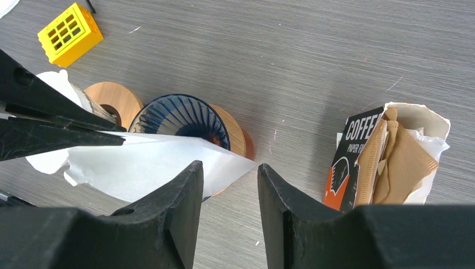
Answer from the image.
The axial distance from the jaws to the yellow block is 0.33 metres.
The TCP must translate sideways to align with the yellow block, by 0.28 metres to the left.
